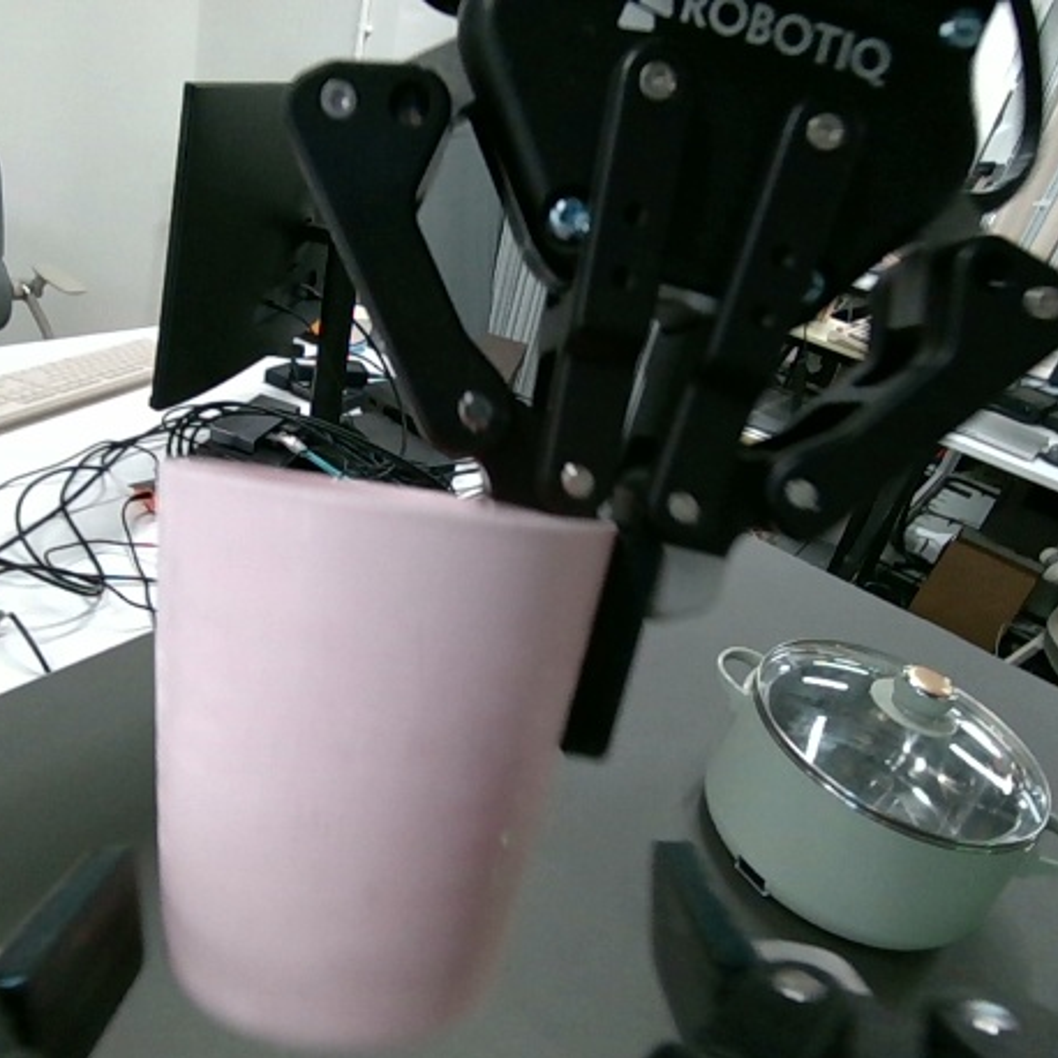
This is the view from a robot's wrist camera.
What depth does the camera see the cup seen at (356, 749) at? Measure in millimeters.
approx. 115 mm
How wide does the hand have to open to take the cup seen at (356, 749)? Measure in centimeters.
approx. 5.5 cm
